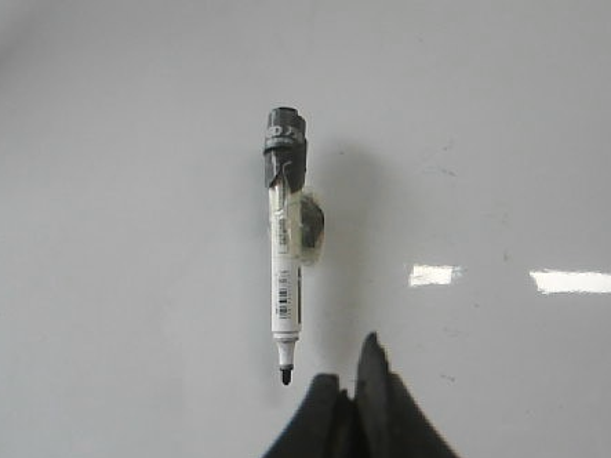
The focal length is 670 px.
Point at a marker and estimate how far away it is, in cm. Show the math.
Location: (286, 128)
Edges: (278, 361), (286, 108)
Span in pixels = sqrt((286 - 278)**2 + (361 - 108)**2) = 253 px
Physical span ~ 12.2 cm
Depth = focal length * physical span / span in pixels = 670 * 12.2 / 253 = 32.3 cm
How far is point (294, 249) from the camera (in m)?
0.331
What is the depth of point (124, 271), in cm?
35.5
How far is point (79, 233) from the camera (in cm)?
35.7
